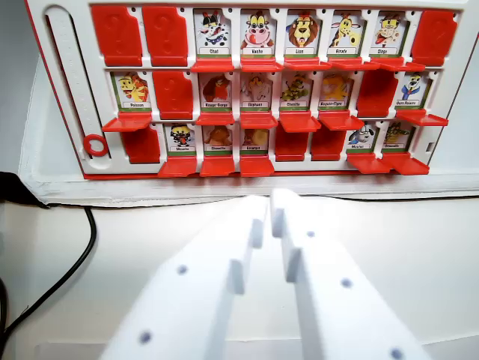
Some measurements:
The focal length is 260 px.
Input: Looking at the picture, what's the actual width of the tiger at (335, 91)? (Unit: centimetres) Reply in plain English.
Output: The tiger at (335, 91) is approximately 2.1 cm in width.
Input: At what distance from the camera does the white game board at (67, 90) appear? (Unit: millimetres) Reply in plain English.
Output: The white game board at (67, 90) is at a depth of 196 mm.
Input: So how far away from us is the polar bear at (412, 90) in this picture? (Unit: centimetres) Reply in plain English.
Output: The camera sees the polar bear at (412, 90) at a depth of 21.5 cm.
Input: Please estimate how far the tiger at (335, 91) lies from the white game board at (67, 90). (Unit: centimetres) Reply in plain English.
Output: In the real scene, the tiger at (335, 91) and the white game board at (67, 90) are separated by 20.8 cm, point to point.
